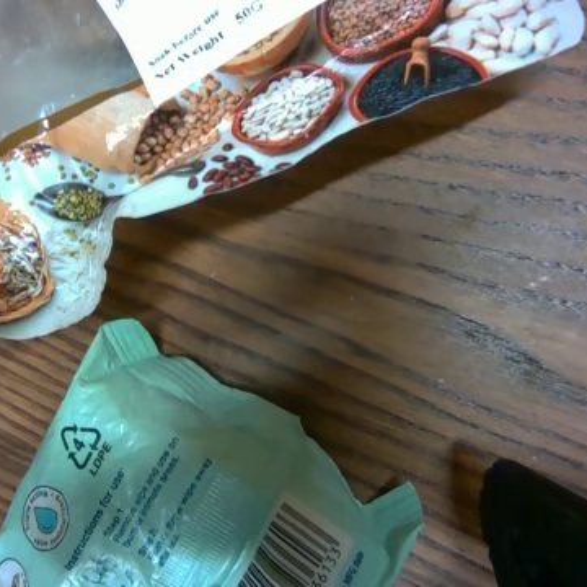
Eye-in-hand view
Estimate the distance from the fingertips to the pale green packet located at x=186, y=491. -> Close to 13mm.
